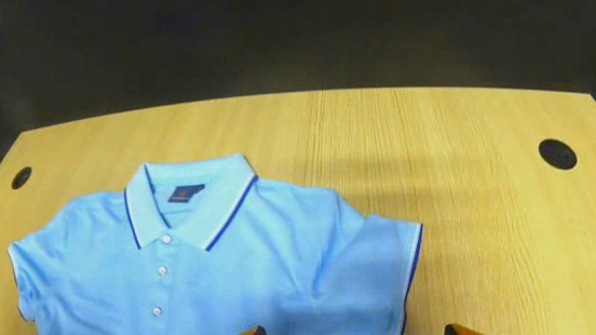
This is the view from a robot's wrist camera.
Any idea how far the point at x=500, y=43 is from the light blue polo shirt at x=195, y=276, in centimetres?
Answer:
I get 44.1 cm.
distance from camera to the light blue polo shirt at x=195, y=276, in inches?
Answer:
Around 12.0 in.
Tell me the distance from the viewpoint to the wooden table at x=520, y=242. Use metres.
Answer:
Approximately 0.265 m.
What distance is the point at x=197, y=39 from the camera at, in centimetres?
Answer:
About 38.8 cm from the camera.
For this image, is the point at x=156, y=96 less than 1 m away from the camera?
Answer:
yes
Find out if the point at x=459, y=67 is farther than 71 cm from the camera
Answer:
no
